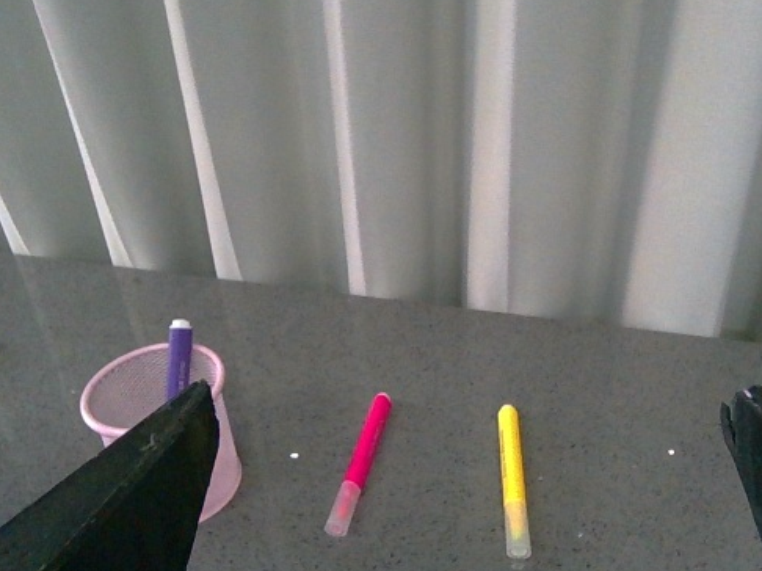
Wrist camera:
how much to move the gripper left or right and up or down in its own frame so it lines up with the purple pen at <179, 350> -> 0.156 m left and 0.177 m down
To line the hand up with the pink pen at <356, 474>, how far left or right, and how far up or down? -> 0.049 m left and 0.296 m down
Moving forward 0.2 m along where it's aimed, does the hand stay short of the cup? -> Yes
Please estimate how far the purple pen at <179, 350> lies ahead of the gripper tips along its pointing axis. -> 0.239 m
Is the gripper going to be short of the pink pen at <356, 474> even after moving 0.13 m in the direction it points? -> Yes
